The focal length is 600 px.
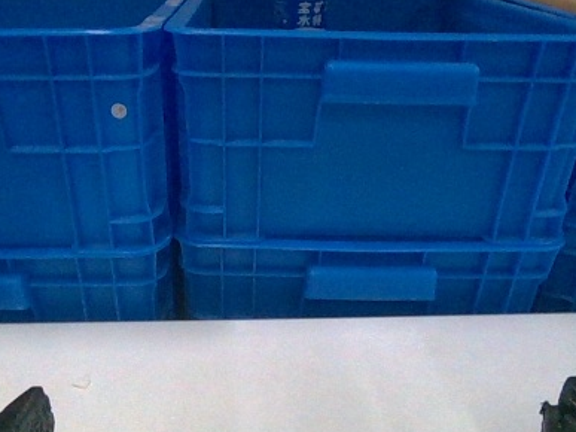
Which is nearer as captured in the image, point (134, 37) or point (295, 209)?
point (134, 37)

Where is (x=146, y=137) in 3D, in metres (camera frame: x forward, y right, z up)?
(0.423, -0.100, 0.054)

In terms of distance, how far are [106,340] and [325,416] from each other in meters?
0.176

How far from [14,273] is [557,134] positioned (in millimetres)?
422

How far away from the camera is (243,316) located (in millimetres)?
508

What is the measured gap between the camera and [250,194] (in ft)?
1.519

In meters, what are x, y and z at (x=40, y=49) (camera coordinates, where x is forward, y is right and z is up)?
(0.380, -0.156, 0.105)

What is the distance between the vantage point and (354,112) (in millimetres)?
438

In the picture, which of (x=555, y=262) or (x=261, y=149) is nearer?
(x=261, y=149)

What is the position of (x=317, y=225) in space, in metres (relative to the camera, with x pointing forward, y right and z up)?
(0.479, 0.023, -0.008)

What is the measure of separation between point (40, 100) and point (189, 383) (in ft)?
0.703

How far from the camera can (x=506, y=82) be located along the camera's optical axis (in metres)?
0.438

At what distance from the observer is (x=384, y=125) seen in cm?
44.5

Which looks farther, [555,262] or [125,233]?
[555,262]

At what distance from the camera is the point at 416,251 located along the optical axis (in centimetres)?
48.3

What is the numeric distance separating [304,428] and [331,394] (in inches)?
1.52

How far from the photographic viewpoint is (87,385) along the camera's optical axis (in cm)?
39.5

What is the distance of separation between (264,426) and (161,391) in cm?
7.7

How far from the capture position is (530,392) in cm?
41.2

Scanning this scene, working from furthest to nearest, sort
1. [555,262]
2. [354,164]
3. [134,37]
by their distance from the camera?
1. [555,262]
2. [354,164]
3. [134,37]

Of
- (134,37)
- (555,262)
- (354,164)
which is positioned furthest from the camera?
(555,262)

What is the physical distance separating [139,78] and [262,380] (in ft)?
0.722

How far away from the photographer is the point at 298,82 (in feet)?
1.398
